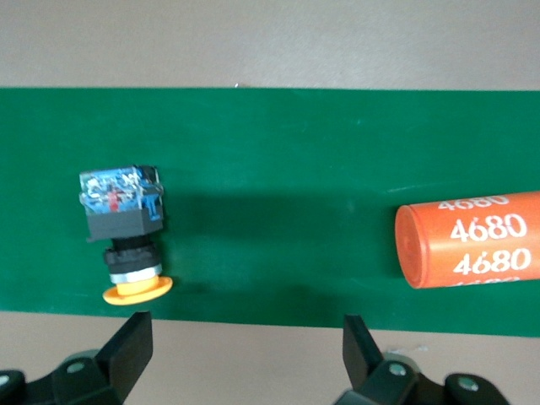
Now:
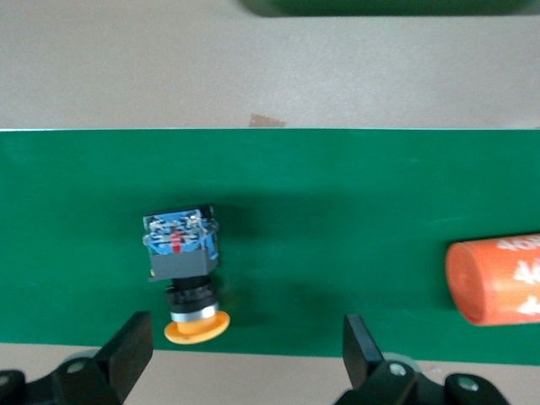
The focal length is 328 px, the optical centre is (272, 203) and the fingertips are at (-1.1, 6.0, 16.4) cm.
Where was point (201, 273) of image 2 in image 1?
[138, 233]
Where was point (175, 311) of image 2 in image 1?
[113, 272]
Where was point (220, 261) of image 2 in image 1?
[166, 225]
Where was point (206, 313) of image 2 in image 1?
[145, 274]
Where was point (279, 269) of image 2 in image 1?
[228, 235]
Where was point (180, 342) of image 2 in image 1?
[116, 303]
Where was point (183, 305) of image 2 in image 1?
[120, 265]
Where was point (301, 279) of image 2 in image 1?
[251, 245]
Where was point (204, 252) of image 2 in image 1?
[141, 211]
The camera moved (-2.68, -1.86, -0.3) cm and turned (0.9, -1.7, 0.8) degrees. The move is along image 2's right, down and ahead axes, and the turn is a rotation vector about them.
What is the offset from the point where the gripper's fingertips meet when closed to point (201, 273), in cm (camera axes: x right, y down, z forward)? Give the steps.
Same point in image 1: (138, 233)
Lens distortion: small
Corrected for the turn = (138, 233) rotated by (-0.9, 1.7, -0.8) degrees = (149, 240)
Parallax in x = 149 - 201 = -52 px
Pixels from centre = 149 - 272 = -123 px
Depth = (focal length * move right - pixels from centre * move ahead) / parallax = (328 * (-2.68) - (-123) * (-0.3)) / (-52) = (-879.04 - 36.9) / (-52) = -915.94 / (-52) = 17.6 cm
Right of the camera = (x - centre x) * depth / focal length = (201 - 272) * 17.6 / 328 = -3.8 cm
Down from the camera = (y - centre y) * depth / focal length = (273 - 203) * 17.6 / 328 = 3.8 cm
From the fingertips = (right, down, depth) - fingertips = (-3.8, 3.8, 17.6) - (-1.1, 6.0, 16.4) = (-2.7, -2.2, 1.2) cm
Between the fingers? no
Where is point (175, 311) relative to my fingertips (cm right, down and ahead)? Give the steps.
Same point in image 1: (113, 272)
Lens distortion: small
Corrected for the turn = (113, 272) rotated by (-0.9, 1.7, -0.8) degrees = (125, 279)
Parallax in x = 125 - 175 = -50 px
Pixels from centre = 125 - 272 = -147 px
Depth = (focal length * move right - pixels from centre * move ahead) / parallax = (328 * (-2.68) - (-147) * (-0.3)) / (-50) = (-879.04 - 44.1) / (-50) = -923.14 / (-50) = 18.5 cm
Right of the camera = (x - centre x) * depth / focal length = (175 - 272) * 18.5 / 328 = -5.5 cm
Down from the camera = (y - centre y) * depth / focal length = (311 - 203) * 18.5 / 328 = 6.1 cm
From the fingertips = (right, down, depth) - fingertips = (-5.5, 6.1, 18.5) - (-1.1, 6.0, 16.4) = (-4.4, 0.1, 2.1) cm
Between the fingers? no
